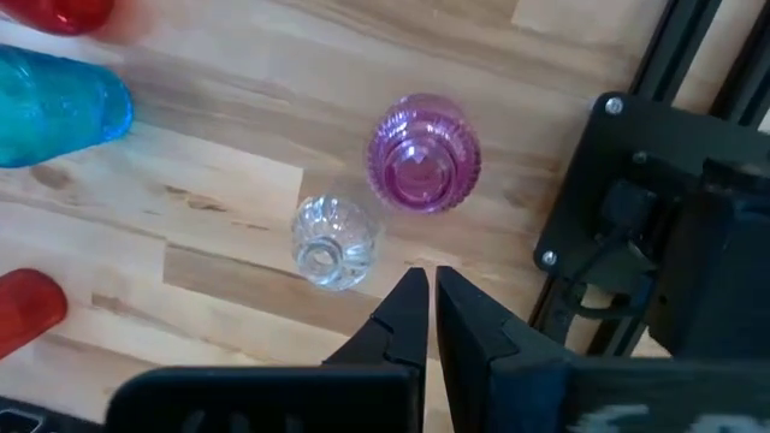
### Would a rightward swipe starting at the ribbed pink vase at (x=424, y=154), as seen by the camera, head toward the red vase at (x=33, y=301)? Answer in JSON.
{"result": "no"}

### If you widened the canvas to add room next to the red vase at (x=33, y=301) on the side away from the ribbed pink vase at (x=424, y=154), which edge would you extend, right or left? Answer in JSON.
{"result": "left"}

### When rendering a z-buffer whose values increase with distance from the camera, which has the smaller value, the red vase at (x=33, y=301) or the ribbed pink vase at (x=424, y=154)? Answer in JSON.
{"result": "the ribbed pink vase"}

### Should the photographer's focus distance for the red vase at (x=33, y=301) be set nearer or farther compared with that for the ribbed pink vase at (x=424, y=154)? Answer in JSON.
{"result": "farther"}

